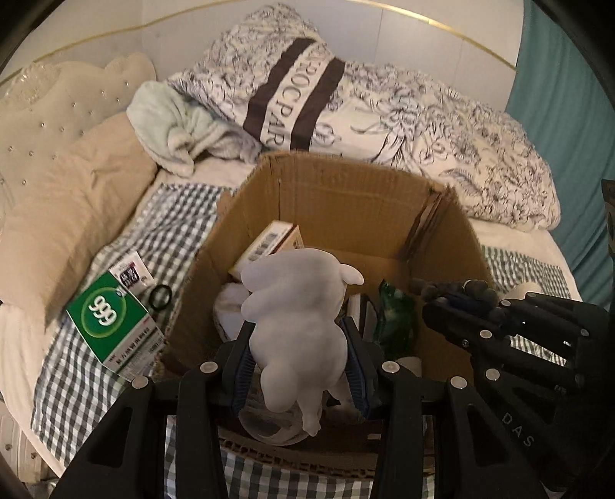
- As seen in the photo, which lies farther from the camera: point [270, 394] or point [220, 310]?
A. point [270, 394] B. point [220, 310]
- B.
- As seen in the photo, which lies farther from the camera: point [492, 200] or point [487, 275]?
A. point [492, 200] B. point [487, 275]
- A.
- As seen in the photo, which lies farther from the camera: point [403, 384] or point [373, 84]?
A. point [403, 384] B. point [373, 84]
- B.
